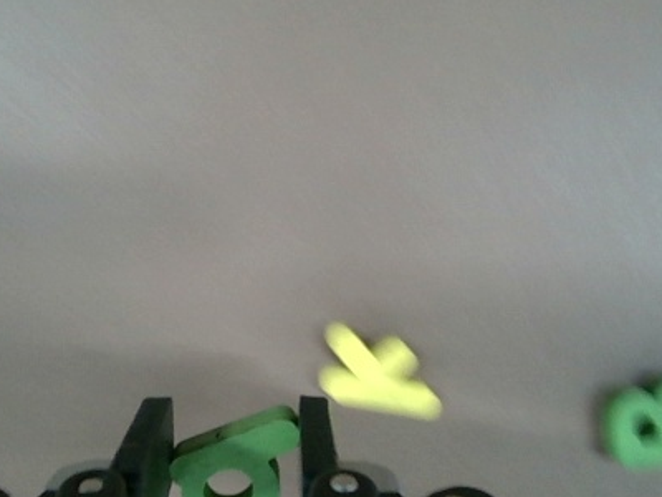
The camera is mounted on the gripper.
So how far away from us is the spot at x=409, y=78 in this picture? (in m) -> 0.198 m
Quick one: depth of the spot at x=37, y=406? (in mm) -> 202 mm
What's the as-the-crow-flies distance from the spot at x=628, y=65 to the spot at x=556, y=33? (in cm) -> 2.4 cm
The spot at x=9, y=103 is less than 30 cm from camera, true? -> Yes
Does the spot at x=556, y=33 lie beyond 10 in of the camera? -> No
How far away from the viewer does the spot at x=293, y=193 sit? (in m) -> 0.200 m
